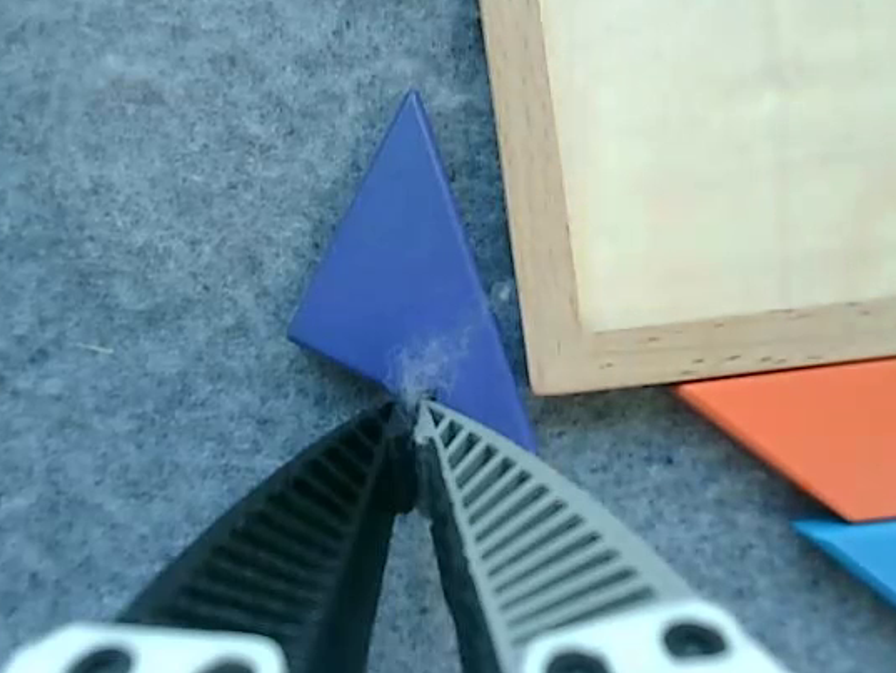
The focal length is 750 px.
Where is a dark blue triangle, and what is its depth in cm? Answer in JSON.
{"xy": [407, 278], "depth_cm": 12.1}
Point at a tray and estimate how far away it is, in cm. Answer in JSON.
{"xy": [506, 152], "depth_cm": 12.6}
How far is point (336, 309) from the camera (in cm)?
12.2
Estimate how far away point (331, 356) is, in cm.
12.1
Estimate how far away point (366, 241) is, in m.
0.123
